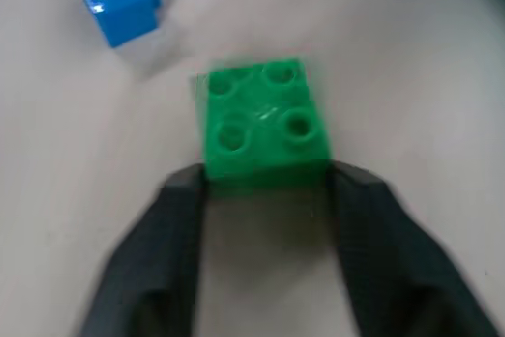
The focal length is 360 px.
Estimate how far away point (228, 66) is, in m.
0.127
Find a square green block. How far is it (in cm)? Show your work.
Pixel: (262, 125)
Opposite edges: (254, 64), (271, 187)
Size in the image = sqrt((271 - 254)**2 + (187 - 64)**2) = 124 px
Physical size ~ 3.3 cm
Depth = focal length * physical size / size in the image = 360 * 3.3 / 124 = 9.6 cm
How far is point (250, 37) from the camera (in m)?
0.135
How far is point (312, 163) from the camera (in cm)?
8.6
